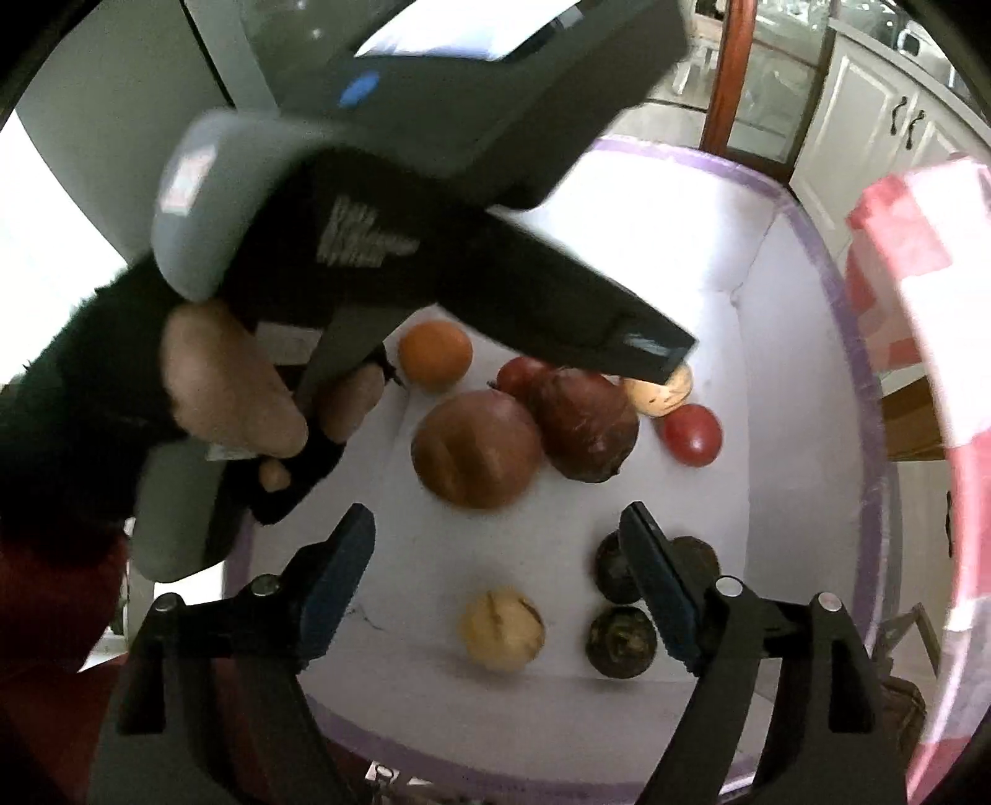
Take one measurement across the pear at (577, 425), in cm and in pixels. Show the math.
Physical size ≈ 5.2 cm
Opposite edges: (543, 438), (633, 406)
Size in pixels = √((633 - 543)² + (438 - 406)²) = 96 px
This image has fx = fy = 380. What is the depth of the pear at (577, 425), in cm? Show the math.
Depth = focal length · physical size / size in pixels = 380 · 5.2 / 96 = 20.6 cm
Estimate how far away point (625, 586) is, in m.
0.18
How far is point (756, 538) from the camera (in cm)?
18.4
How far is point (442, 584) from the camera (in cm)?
20.8
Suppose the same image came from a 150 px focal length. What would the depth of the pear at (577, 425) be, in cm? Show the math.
Depth = focal length · physical size / size in pixels = 150 · 5.2 / 96 = 8.1 cm
